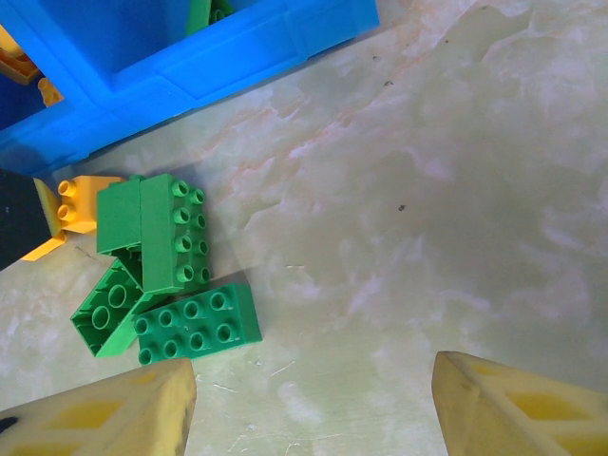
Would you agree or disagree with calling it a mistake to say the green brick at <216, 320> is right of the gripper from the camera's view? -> agree
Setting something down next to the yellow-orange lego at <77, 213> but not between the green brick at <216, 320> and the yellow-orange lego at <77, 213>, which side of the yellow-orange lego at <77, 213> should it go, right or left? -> left
